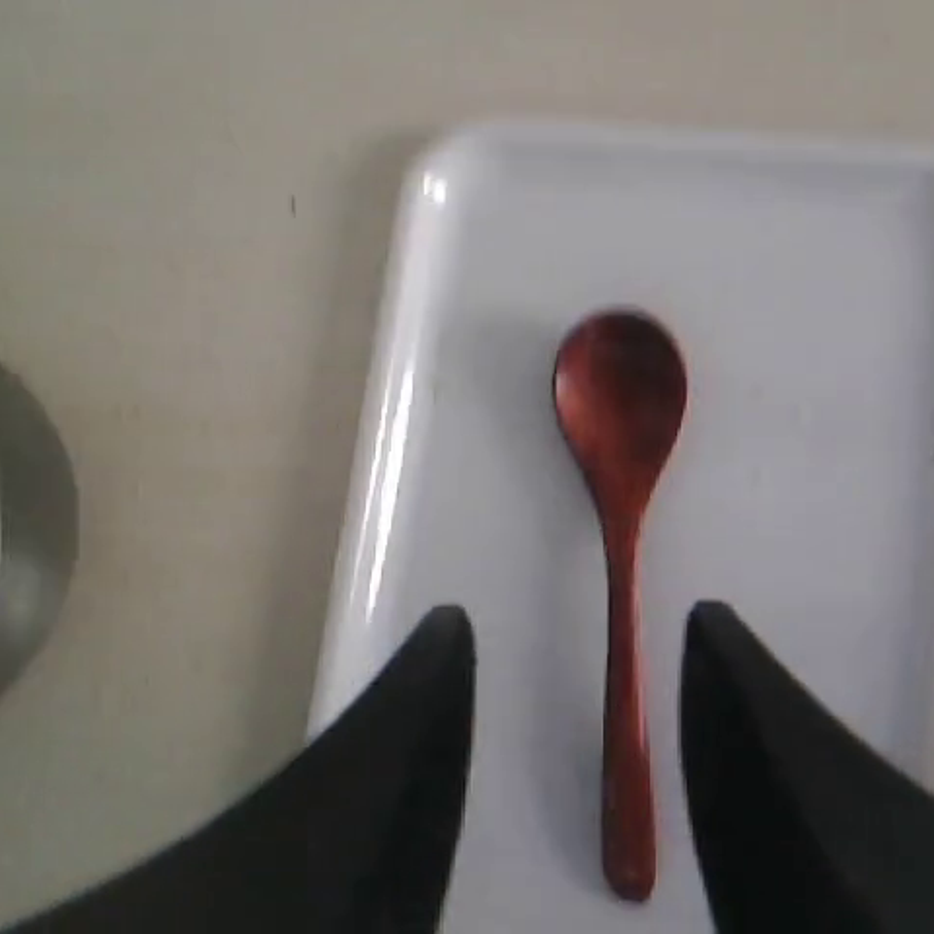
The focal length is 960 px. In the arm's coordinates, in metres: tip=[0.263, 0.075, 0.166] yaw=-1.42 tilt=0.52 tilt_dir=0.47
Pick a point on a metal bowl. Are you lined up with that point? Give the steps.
Metal bowl: pixel (28, 458)
Going straight down, the gripper lands at: (670, 611)
Error right in the picture ≈ -0.168 m
Error up in the picture ≈ 0.041 m
Picture right, in the arm's axes = (cos(yaw), sin(yaw)) = (cos(-1.42), sin(-1.42)) = (0.150, -0.989)
Picture up, in the arm's axes = (-sin(yaw), cos(yaw)) = (0.989, 0.150)
Move = error right · picture right + error up · picture up = -0.168 · (0.150, -0.989) + 0.041 · (0.989, 0.150) = (0.015, 0.172) m
Goal = tip + move = (0.263, 0.075) + (0.015, 0.172) = (0.278, 0.247) m
Length of the move = √(0.015² + 0.172²) = 0.173 m
Lined up (within 0.02 m)? 0.173 ≥ 0.02, so no
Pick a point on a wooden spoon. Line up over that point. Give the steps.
Wooden spoon: pixel (619, 378)
Going straight down, the gripper lands at: (670, 611)
Error right in the picture ≈ -0.014 m
Error up in the picture ≈ 0.069 m
Picture right, in the arm's axes = (cos(yaw), sin(yaw)) = (cos(-1.42), sin(-1.42)) = (0.150, -0.989)
Picture up, in the arm's axes = (-sin(yaw), cos(yaw)) = (0.989, 0.150)
Move = error right · picture right + error up · picture up = -0.014 · (0.150, -0.989) + 0.069 · (0.989, 0.150) = (0.066, 0.024) m
Goal = tip + move = (0.263, 0.075) + (0.066, 0.024) = (0.329, 0.099) m
Length of the move = √(0.066² + 0.024²) = 0.070 m
Lined up before moving (within 0.02 m)? 0.070 ≥ 0.02, so no
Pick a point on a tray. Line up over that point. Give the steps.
Tray: pixel (841, 287)
Going straight down, the gripper lands at: (670, 611)
Error right in the picture ≈ 0.053 m
Error up in the picture ≈ 0.101 m
Picture right, in the arm's axes = (cos(yaw), sin(yaw)) = (cos(-1.42), sin(-1.42)) = (0.150, -0.989)
Picture up, in the arm's axes = (-sin(yaw), cos(yaw)) = (0.989, 0.150)
Move = error right · picture right + error up · picture up = 0.053 · (0.150, -0.989) + 0.101 · (0.989, 0.150) = (0.108, -0.037) m
Goal = tip + move = (0.263, 0.075) + (0.108, -0.037) = (0.371, 0.038) m
Length of the move = √(0.108² + (-0.037)²) = 0.114 m
Lined up before moving (within 0.02 m)? 0.114 ≥ 0.02, so no
